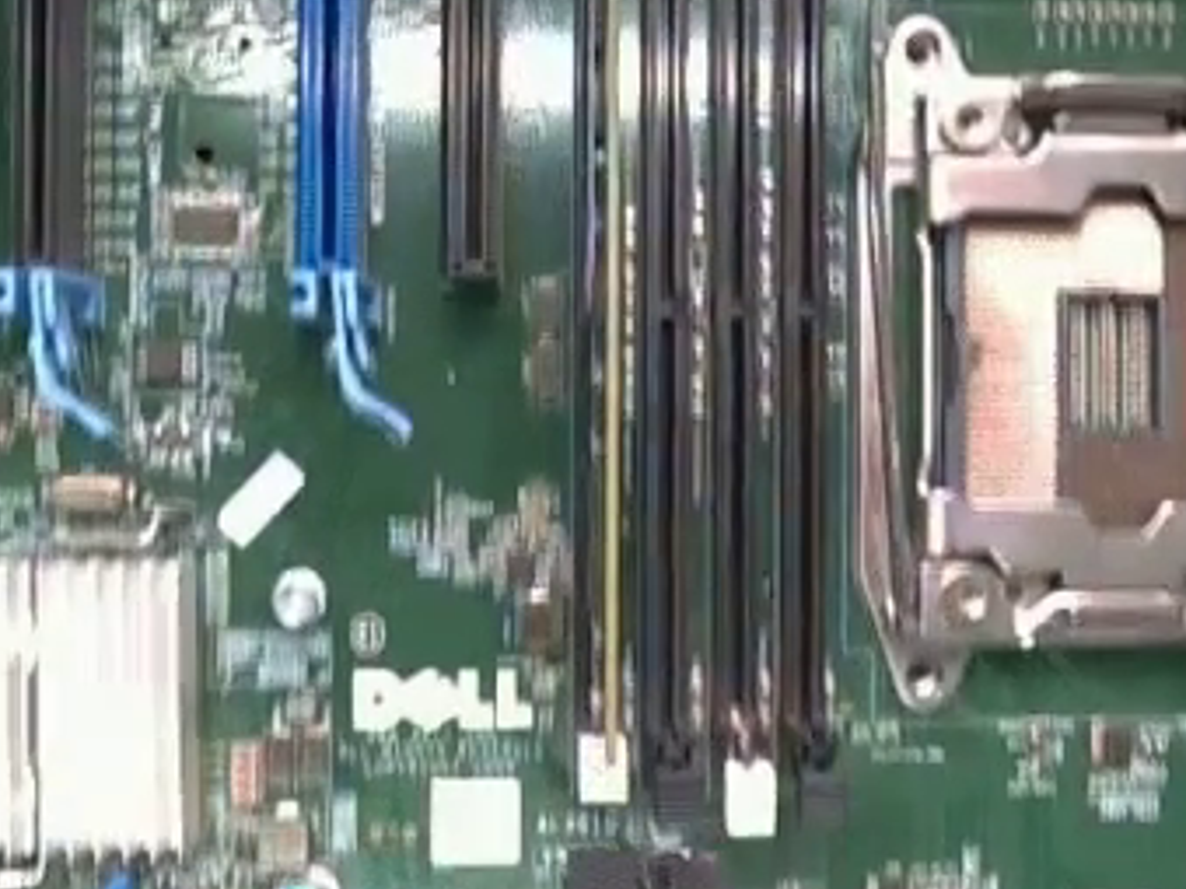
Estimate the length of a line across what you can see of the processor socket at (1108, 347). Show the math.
Real size: about 8.5 cm
Edge pixels: (1106, 76), (1111, 647)
Apparent size = sqrt((1111 - 1106)^2 + (647 - 76)^2) = 571 px
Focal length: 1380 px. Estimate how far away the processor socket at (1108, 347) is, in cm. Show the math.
Depth = focal length * real size / apparent size = 1380 * 8.5 / 571 = 20.5 cm
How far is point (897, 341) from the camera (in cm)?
20.6
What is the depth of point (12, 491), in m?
0.20
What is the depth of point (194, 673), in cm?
20.0
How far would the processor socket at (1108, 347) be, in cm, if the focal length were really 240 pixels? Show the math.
Depth = focal length * real size / apparent size = 240 * 8.5 / 571 = 3.6 cm
